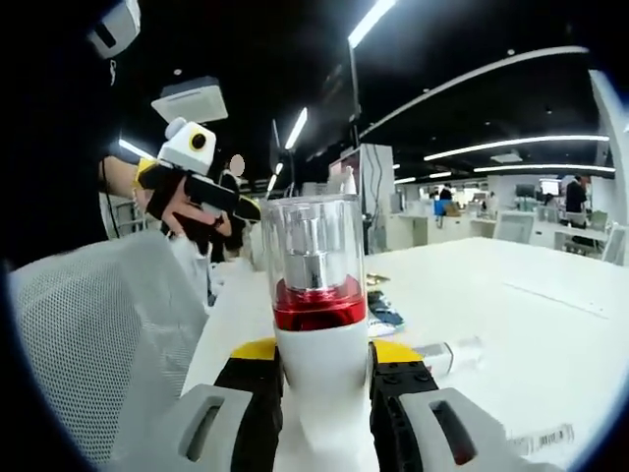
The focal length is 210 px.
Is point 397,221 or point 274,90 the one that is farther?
point 397,221

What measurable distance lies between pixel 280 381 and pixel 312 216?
0.071 metres

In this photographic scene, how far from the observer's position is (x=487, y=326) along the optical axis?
21.2 centimetres

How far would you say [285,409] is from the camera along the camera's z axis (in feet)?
0.455

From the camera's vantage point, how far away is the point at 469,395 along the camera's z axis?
0.118 meters

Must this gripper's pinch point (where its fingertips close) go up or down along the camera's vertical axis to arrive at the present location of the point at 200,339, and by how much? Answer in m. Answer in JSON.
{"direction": "down", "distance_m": 0.082}

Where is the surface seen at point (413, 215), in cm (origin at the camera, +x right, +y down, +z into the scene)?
(150.0, -51.2, 334.9)

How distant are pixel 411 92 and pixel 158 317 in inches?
150.32

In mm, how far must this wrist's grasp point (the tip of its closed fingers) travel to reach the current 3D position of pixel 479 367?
172

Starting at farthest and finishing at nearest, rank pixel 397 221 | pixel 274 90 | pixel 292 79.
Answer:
pixel 397 221 → pixel 274 90 → pixel 292 79

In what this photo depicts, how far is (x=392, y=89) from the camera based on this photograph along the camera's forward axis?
98.89 inches

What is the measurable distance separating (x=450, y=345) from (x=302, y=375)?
170 millimetres

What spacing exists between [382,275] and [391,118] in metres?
4.134

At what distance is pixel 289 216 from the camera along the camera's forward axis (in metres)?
0.075

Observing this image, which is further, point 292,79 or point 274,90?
point 274,90

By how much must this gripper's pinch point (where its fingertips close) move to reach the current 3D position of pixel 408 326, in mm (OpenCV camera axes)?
(104, 60, 133)

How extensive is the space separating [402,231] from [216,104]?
3.836 m

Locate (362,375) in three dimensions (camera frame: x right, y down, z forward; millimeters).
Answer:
(17, 60, 82)

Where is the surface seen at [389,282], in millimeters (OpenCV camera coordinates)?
(141, 83, 444)

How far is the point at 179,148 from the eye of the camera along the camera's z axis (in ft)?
0.648

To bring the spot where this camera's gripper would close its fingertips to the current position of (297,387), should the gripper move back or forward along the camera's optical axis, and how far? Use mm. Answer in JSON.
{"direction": "back", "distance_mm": 49}

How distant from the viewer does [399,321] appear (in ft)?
0.901

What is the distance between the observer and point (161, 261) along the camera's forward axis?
26.1 cm

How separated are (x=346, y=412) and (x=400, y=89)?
3.696 m

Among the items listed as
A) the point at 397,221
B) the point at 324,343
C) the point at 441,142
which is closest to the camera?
the point at 324,343

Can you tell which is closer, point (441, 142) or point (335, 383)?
point (335, 383)

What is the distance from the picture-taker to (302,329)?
76 mm
